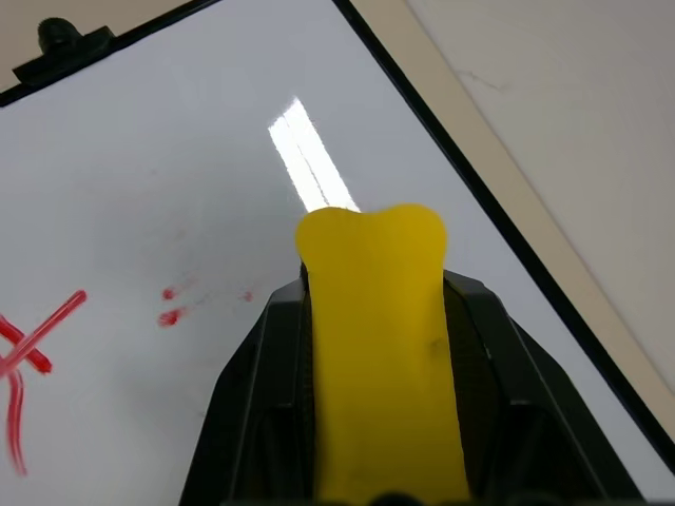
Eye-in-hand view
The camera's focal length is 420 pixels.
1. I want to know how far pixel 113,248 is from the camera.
about 5.8 inches
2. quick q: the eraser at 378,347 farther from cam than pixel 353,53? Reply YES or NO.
NO
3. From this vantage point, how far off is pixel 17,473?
about 5.0 inches
